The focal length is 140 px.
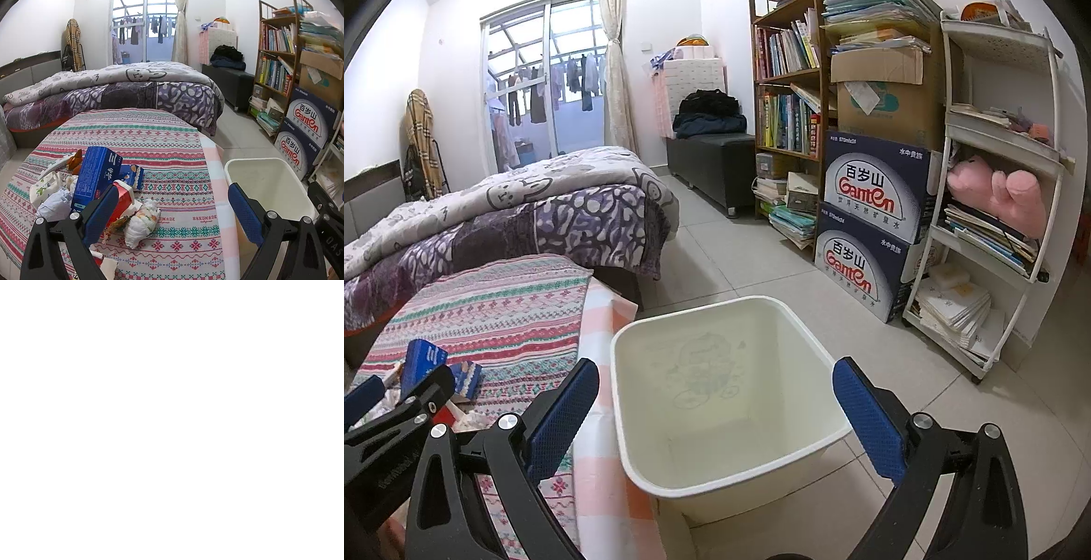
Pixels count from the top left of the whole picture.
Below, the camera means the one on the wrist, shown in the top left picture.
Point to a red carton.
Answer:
[121, 199]

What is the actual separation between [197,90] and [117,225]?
0.605 meters

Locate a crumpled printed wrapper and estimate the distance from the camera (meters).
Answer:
(141, 220), 0.179 meters

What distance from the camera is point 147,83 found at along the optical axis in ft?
2.081

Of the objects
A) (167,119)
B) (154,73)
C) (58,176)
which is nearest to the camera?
(58,176)

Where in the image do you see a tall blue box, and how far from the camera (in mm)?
(95,174), 219 mm

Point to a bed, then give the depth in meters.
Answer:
(121,91), 0.604 meters

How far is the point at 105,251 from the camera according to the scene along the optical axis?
0.151 m

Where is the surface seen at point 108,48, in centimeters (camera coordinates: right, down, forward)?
(-119.5, -175.5, 212.1)

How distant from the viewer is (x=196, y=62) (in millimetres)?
2283

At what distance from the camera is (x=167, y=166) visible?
31.3 cm

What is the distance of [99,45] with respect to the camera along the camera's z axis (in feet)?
6.678

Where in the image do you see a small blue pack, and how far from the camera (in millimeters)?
(132, 174), 263 millimeters

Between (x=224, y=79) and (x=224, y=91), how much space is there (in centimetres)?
15.0

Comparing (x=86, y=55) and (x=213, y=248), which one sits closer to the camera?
(x=213, y=248)

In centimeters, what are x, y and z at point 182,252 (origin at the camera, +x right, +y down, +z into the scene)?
(1.5, 16.4, 16.0)

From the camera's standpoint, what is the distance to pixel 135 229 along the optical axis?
0.168m

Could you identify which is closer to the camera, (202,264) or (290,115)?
(202,264)

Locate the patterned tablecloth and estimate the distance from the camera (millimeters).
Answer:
(153, 141), 393 millimeters

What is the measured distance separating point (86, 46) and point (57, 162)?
114.50 inches

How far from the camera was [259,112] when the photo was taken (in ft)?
3.357

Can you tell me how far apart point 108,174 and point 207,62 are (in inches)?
84.62

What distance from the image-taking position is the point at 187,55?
2212 millimetres
